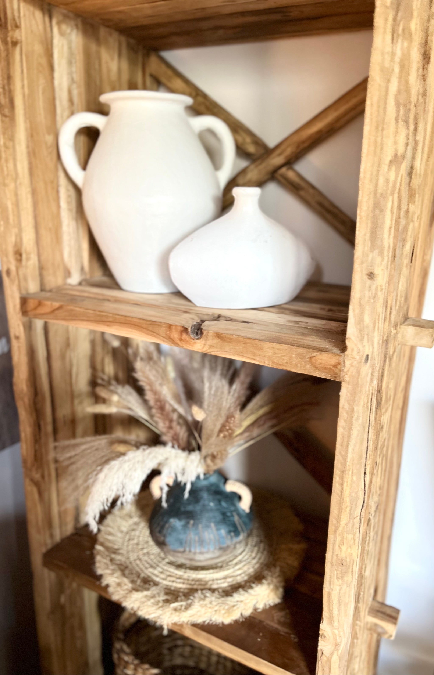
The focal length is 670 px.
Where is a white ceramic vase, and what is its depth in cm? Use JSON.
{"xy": [146, 181], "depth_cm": 112.1}
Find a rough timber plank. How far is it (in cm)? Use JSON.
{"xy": [211, 327], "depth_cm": 100.7}
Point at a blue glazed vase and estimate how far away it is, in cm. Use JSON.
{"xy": [201, 522], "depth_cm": 123.9}
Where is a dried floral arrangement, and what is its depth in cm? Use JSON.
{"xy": [180, 421], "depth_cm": 127.4}
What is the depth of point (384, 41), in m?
0.83
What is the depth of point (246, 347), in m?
0.97
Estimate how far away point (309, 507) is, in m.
1.45
